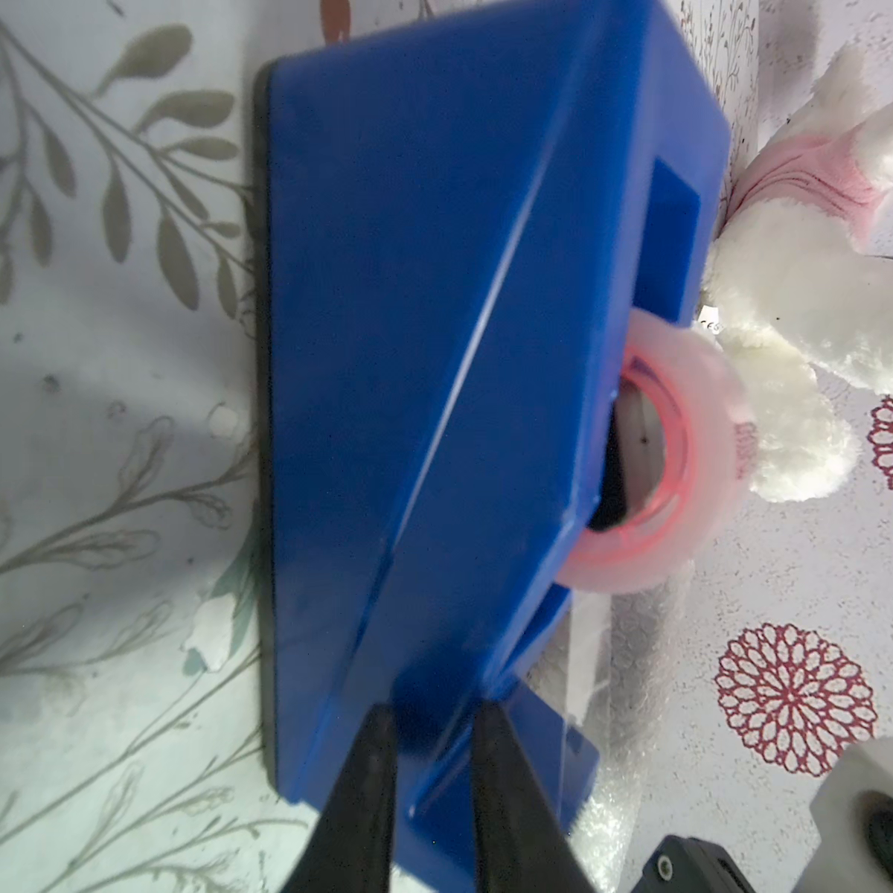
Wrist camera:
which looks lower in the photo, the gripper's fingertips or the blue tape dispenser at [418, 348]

the gripper's fingertips

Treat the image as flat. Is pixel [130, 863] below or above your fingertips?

below

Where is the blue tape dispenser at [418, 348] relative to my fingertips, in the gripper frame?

0.003 m to the left, 0.066 m up, 0.011 m forward

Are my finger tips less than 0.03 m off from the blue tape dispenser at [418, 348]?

no

